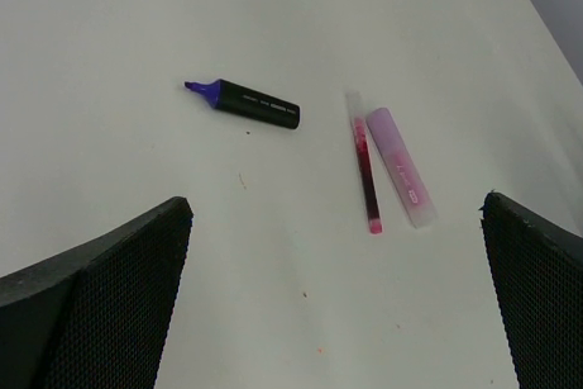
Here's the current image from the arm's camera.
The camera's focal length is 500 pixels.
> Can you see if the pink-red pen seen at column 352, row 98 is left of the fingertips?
No
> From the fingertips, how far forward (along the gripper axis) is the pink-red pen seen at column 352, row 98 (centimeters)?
26.5
